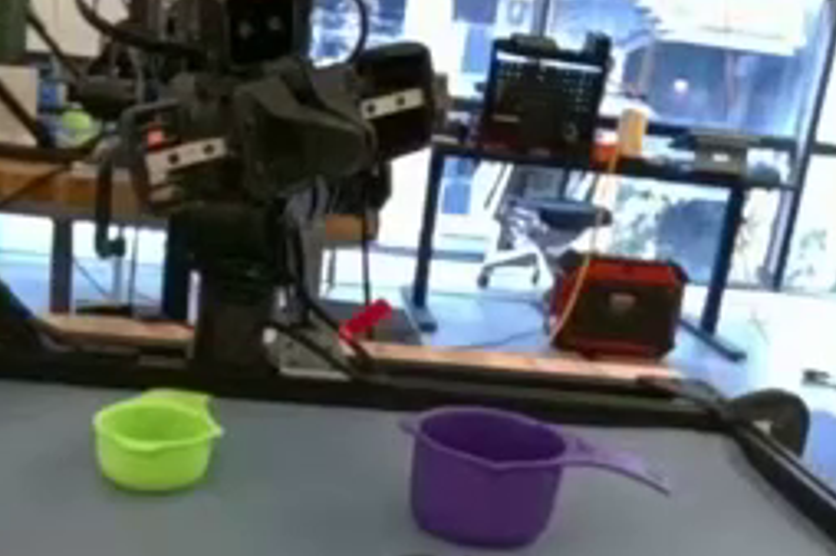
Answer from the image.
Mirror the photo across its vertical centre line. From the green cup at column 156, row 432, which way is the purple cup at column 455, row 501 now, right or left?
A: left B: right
A: left
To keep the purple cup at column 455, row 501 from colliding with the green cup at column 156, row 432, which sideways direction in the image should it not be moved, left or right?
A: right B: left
B: left
